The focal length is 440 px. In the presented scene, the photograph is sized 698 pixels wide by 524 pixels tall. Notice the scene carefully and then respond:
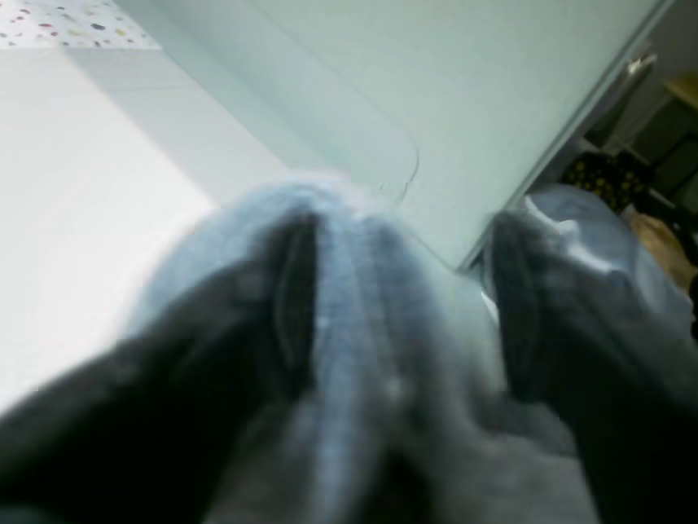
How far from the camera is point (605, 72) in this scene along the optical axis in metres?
0.313

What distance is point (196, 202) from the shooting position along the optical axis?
0.436m

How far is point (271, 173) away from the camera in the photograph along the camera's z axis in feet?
1.625

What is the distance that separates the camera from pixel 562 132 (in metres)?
0.349

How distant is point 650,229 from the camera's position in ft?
2.006

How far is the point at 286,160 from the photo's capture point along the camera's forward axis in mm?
518

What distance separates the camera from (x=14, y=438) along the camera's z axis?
0.186 ft

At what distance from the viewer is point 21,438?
0.185 ft
